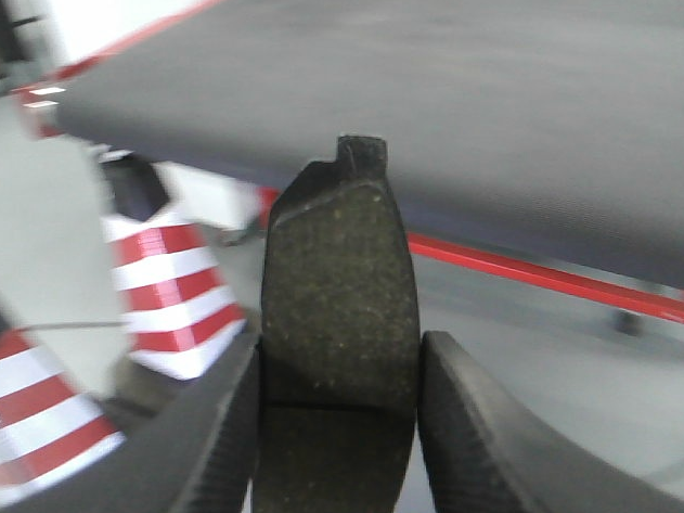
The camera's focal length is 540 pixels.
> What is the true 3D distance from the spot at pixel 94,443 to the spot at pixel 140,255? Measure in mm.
About 391 millimeters.
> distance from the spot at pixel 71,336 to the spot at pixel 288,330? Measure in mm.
About 1661 millimeters.
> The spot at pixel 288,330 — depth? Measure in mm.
About 117 millimeters.
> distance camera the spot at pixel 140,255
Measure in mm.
About 1175 millimeters.
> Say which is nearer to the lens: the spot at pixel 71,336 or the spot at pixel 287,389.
The spot at pixel 287,389.
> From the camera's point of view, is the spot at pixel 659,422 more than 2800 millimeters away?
No.
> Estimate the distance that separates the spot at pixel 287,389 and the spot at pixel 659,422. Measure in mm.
About 1482 millimeters.
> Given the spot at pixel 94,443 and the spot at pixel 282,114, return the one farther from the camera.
The spot at pixel 94,443.
